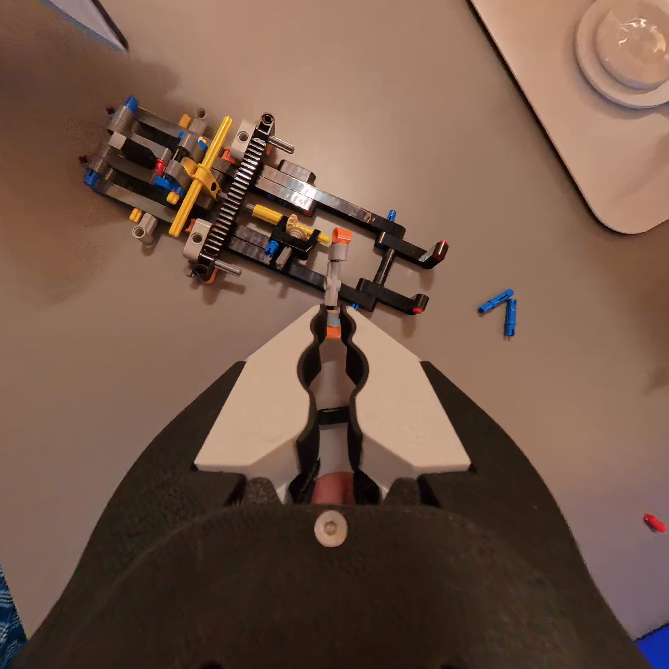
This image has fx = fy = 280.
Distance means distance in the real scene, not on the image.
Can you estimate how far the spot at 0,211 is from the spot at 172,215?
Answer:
around 10 centimetres
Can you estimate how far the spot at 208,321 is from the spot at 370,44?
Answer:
around 21 centimetres
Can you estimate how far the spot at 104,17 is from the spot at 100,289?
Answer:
around 12 centimetres
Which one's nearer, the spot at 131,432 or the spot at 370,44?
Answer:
the spot at 131,432
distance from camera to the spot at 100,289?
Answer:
around 16 centimetres
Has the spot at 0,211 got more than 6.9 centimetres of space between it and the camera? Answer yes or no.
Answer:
yes
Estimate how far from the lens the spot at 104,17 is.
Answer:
around 11 centimetres
